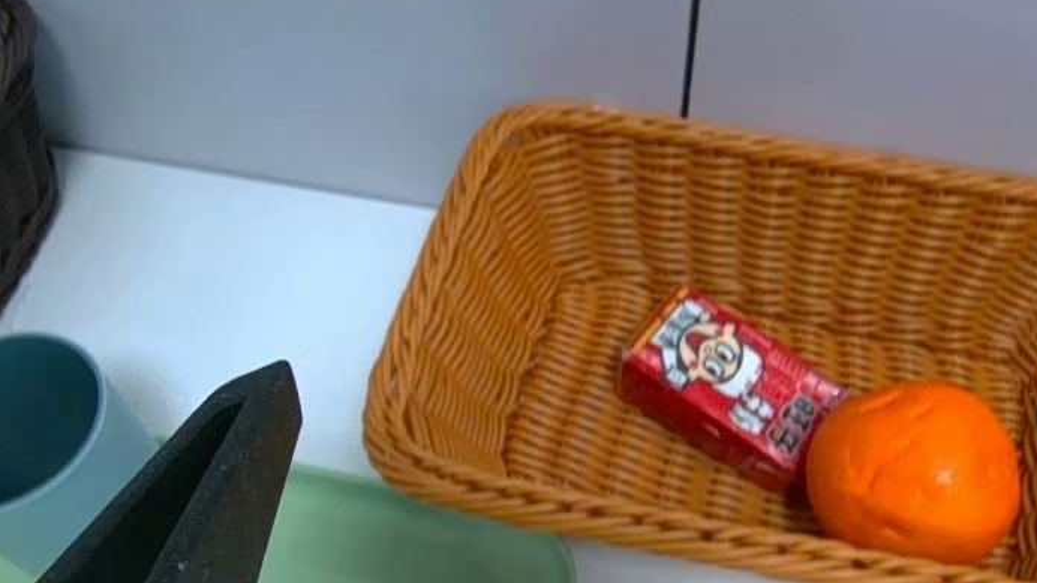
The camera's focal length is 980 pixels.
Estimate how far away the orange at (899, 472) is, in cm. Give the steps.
Physical size ≈ 7.5 cm
Endpoints: (806, 472), (1018, 472)
Size in pixels = 1018 − 806 = 212 px
Depth = focal length × physical size / size in pixels = 980 × 7.5 / 212 = 34.7 cm
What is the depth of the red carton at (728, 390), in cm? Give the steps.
Physical size ≈ 5.7 cm
Endpoints: (693, 444), (765, 335)
Size in pixels = √((765 − 693)² + (444 − 335)²) = 131 px
Depth = focal length × physical size / size in pixels = 980 × 5.7 / 131 = 42.6 cm
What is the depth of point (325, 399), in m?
0.459
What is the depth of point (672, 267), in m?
0.465
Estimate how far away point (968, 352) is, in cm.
45.4
